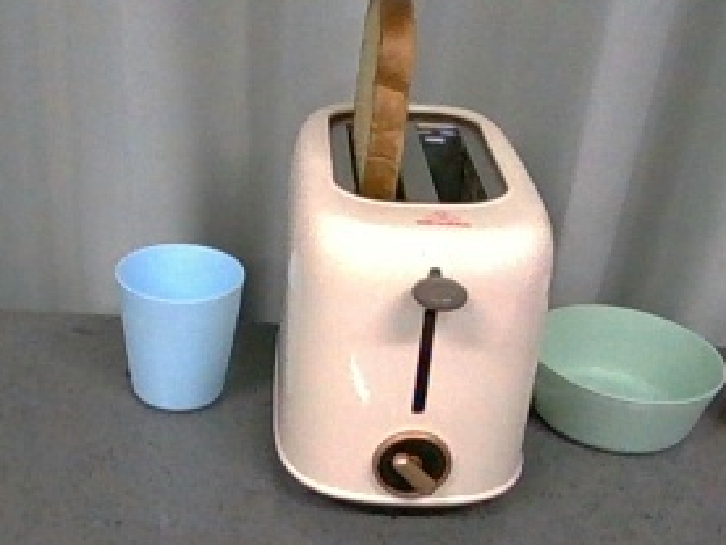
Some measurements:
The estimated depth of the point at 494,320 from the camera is 51 cm.
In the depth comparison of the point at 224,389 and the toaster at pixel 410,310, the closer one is the toaster at pixel 410,310.
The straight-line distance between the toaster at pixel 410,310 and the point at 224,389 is 21 cm.
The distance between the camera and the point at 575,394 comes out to 64 cm.
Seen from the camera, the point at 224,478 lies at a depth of 59 cm.
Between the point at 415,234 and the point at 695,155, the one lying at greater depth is the point at 695,155.
